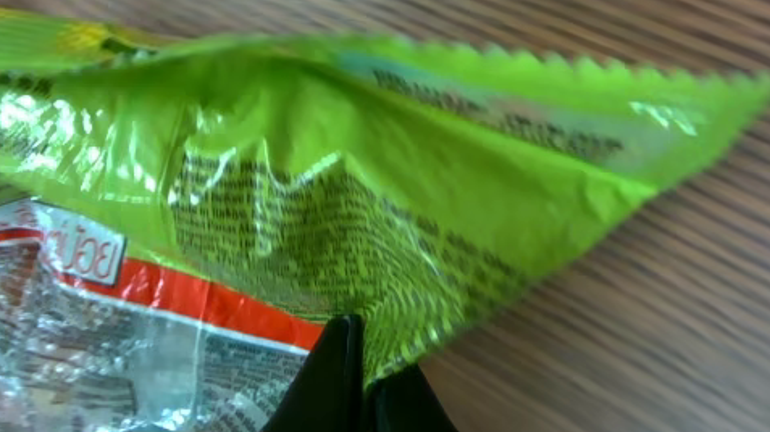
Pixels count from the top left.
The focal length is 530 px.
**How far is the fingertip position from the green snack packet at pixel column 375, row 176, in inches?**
approx. 1.4 in

